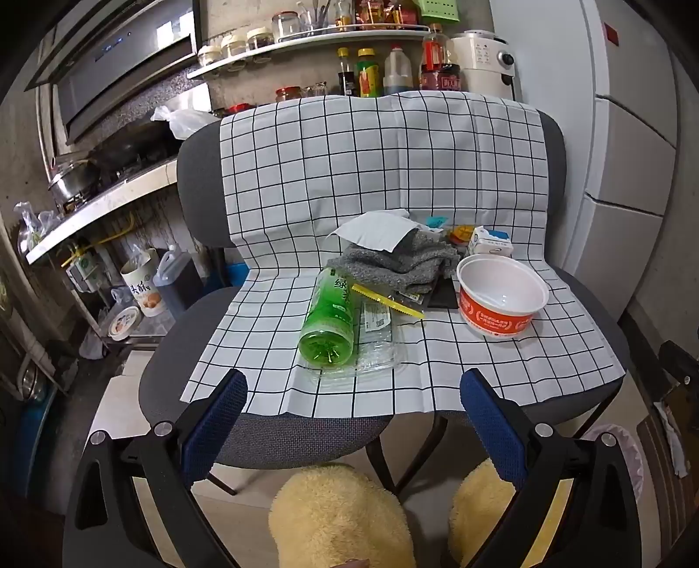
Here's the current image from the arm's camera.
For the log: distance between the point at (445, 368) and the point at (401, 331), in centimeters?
Around 8.7 cm.
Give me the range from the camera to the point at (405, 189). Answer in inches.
Around 18.4 in.
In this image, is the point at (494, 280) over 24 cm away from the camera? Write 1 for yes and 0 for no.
1
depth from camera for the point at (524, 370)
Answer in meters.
Around 0.302 m.
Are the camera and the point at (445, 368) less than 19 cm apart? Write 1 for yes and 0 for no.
0
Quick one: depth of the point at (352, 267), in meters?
Around 0.376 m.
